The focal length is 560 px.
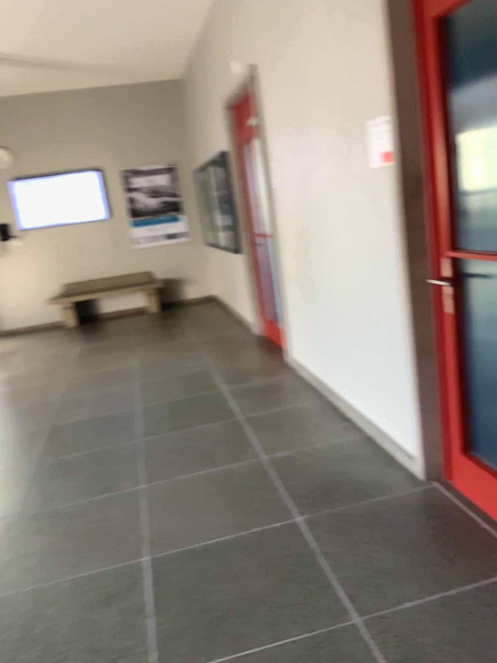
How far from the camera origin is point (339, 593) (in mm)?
2020

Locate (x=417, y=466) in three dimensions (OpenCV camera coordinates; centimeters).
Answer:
(82, 67, 274)

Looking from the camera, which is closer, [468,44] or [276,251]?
[468,44]

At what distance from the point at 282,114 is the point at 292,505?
8.48 ft

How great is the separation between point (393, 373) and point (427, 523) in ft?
2.51

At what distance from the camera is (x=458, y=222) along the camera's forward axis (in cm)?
223

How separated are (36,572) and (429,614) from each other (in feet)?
5.33

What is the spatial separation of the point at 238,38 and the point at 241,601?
421 cm

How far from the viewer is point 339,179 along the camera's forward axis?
3080 mm

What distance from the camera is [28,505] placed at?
9.91ft

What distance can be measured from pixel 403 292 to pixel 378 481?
0.93 meters

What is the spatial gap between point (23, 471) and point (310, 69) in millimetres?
2948

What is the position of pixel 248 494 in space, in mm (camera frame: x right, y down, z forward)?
(-5, 822, 2783)

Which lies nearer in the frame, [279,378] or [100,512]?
[100,512]

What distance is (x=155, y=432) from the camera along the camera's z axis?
374cm

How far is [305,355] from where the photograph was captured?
14.2ft

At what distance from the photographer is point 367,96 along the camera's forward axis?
2559mm

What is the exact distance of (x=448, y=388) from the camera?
249cm

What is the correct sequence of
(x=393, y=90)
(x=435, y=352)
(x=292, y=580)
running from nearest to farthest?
1. (x=292, y=580)
2. (x=393, y=90)
3. (x=435, y=352)

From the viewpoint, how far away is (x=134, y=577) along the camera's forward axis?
2.28 meters

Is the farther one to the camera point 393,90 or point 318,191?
point 318,191

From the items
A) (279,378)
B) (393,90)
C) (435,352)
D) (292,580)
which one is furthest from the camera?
(279,378)

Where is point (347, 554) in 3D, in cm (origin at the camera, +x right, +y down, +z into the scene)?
(39, 89, 222)
